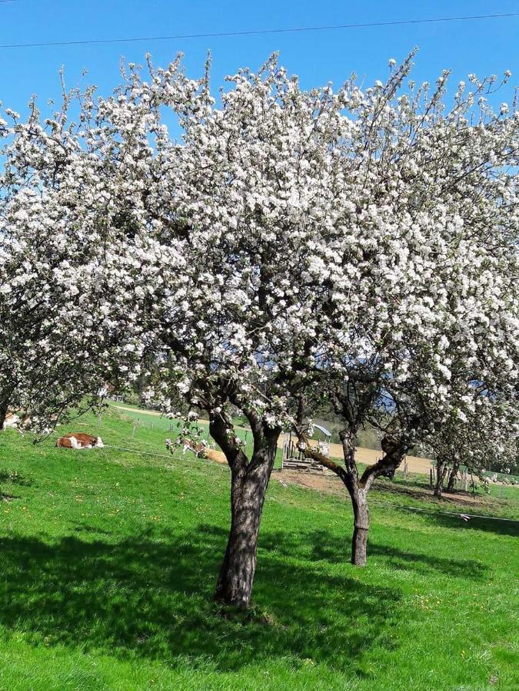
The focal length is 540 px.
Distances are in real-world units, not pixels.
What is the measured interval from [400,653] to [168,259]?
8.49 metres

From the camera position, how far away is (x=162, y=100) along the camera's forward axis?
38.7ft

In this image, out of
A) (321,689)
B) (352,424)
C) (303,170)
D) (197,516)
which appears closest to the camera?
(321,689)

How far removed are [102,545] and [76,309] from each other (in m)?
8.86

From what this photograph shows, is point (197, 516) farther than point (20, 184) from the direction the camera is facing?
Yes

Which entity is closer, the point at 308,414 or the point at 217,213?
the point at 217,213

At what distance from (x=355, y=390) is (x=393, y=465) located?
24.5ft

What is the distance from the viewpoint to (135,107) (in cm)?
1141

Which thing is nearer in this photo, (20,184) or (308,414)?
(20,184)

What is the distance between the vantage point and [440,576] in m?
18.3

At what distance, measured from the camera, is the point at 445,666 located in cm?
1000

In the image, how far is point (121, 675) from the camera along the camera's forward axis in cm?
821

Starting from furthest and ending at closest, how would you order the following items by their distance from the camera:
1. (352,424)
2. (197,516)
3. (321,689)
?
(197,516) > (352,424) > (321,689)

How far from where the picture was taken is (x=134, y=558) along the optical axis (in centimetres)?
1440

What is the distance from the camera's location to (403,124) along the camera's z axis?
12234mm

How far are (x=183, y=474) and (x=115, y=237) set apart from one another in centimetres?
2195

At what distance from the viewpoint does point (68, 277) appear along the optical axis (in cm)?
934

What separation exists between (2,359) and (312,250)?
21.4ft

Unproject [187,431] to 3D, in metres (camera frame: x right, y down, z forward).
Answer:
(-1.15, 1.37, 8.66)

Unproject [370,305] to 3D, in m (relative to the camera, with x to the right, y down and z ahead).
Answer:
(1.88, -0.69, 9.24)

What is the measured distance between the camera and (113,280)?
8953 millimetres

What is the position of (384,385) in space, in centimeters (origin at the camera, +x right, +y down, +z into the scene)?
(240, 76, 1048)

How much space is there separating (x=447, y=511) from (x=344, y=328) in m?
32.7
